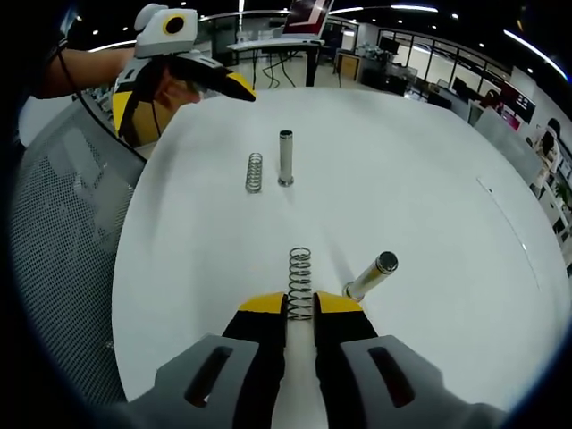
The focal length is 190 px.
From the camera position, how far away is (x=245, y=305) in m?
0.089

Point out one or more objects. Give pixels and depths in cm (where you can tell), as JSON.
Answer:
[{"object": "mesh chair", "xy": [72, 224]}, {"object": "pin", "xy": [368, 276], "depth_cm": 9.2}]

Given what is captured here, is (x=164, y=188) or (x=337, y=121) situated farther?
(x=337, y=121)

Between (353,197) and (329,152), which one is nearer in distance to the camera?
(353,197)

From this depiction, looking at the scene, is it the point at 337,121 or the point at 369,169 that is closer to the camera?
the point at 369,169

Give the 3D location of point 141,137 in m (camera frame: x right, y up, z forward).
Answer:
(-1.870, 0.928, 1.643)

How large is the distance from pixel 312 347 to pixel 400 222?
0.139m

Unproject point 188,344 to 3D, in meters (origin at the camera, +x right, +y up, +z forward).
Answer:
(-0.073, -0.092, 0.092)

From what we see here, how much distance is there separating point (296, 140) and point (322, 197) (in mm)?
115

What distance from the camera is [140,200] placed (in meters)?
0.178

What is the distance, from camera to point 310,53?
55.1cm

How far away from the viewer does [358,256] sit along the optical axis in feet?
0.469

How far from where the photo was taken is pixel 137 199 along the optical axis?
0.588 feet

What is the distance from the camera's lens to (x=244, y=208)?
0.172 m

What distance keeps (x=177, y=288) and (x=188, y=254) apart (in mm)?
31

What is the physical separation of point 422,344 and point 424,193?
177mm

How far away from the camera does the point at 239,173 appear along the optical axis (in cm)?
20.5

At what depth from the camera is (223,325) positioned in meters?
0.105
